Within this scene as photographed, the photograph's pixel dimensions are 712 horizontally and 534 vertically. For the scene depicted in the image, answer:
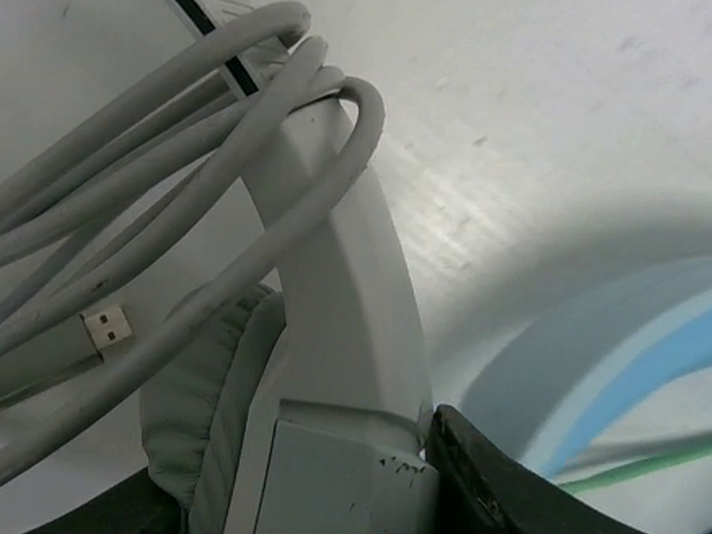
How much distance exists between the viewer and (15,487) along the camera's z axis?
0.21 meters

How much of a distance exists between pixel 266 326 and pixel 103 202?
33 millimetres

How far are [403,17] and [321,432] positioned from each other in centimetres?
13.5

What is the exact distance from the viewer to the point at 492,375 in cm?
20.4

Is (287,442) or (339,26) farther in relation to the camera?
(339,26)

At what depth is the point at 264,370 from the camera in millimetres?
96

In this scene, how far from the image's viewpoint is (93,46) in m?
0.18

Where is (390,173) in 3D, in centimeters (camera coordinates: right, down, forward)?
(1.0, -2.8, 19.4)

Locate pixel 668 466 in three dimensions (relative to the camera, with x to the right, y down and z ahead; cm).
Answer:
(11.0, 7.0, 22.1)

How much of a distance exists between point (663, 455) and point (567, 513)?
16.4cm

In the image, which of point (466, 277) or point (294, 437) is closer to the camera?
point (294, 437)

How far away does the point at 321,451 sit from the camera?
8.8cm

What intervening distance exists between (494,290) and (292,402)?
124 millimetres

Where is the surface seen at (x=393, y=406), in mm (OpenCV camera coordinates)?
(6, 21, 94)

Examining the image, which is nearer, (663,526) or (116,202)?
(116,202)

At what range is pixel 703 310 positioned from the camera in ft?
0.54

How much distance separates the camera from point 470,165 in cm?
19.5

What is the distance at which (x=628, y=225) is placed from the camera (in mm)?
202

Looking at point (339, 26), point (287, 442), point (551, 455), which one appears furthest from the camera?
point (339, 26)

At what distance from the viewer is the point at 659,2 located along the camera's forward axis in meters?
0.19

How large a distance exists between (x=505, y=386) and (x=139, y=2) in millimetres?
153

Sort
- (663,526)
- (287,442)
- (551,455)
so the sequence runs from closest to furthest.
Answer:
(287,442), (551,455), (663,526)

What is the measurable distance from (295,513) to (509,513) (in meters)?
0.03
